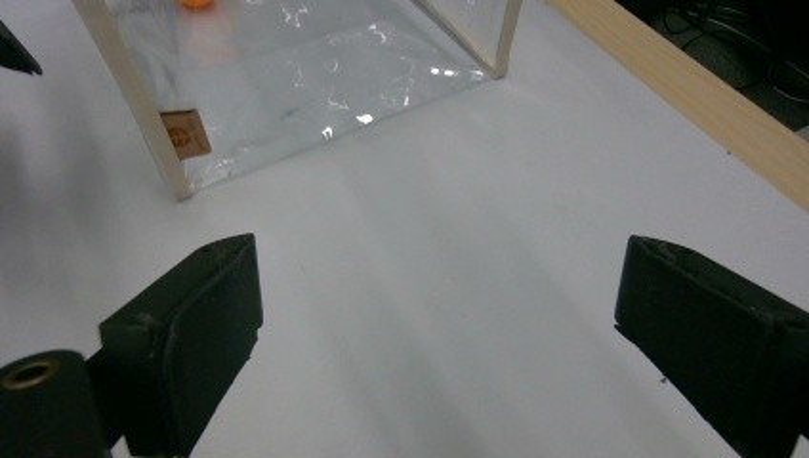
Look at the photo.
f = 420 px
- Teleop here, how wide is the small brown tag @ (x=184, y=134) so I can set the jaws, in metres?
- Maybe 0.018 metres.
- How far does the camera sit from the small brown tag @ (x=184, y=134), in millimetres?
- Approximately 219 millimetres.
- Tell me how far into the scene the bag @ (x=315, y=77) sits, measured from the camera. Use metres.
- The bag @ (x=315, y=77) sits about 0.310 metres away.
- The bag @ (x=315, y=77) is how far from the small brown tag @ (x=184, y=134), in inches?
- Looks like 4.8 inches.
